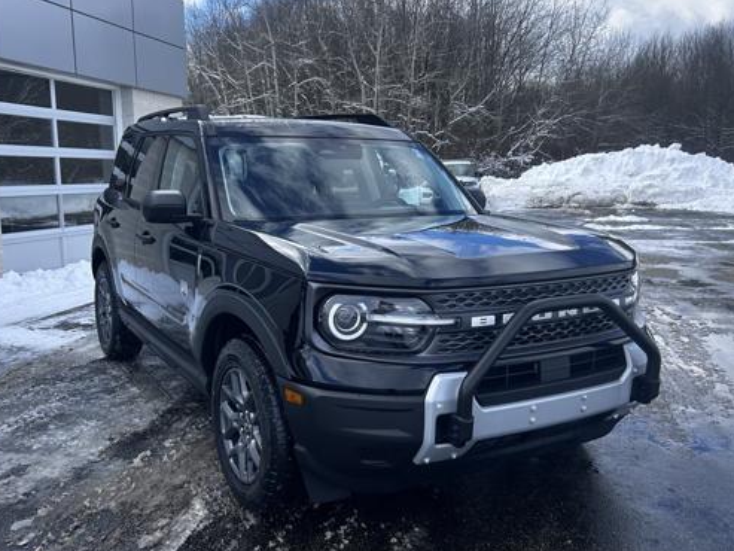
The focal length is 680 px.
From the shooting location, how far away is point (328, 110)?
35.6 m

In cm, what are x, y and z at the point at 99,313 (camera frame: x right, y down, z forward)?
(-245, 35, 615)

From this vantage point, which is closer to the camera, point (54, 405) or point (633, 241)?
point (54, 405)

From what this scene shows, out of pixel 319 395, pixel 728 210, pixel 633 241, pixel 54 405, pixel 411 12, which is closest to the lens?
pixel 319 395

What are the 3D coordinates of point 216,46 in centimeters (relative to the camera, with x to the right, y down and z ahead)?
(-868, -1318, 3906)

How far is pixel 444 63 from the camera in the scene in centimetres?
4091

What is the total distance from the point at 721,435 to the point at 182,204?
11.9 feet

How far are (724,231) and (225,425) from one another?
54.1 ft

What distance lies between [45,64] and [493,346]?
32.1ft

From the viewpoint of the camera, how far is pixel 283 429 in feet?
9.79

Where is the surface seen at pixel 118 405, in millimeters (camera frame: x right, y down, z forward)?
(-1803, 944, 4880)

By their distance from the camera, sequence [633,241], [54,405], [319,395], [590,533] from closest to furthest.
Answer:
1. [319,395]
2. [590,533]
3. [54,405]
4. [633,241]

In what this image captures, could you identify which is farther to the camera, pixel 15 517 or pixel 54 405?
pixel 54 405

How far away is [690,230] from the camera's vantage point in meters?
17.2

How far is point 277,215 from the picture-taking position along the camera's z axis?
147 inches

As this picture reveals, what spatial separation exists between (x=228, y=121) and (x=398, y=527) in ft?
8.64

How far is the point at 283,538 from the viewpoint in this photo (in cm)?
311

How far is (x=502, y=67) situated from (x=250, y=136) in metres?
42.2

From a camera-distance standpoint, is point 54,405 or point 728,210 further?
point 728,210

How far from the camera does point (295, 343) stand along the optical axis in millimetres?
2813

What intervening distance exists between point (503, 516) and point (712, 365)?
3449 millimetres

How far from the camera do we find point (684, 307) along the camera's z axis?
8255mm

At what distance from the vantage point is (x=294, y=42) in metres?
37.7
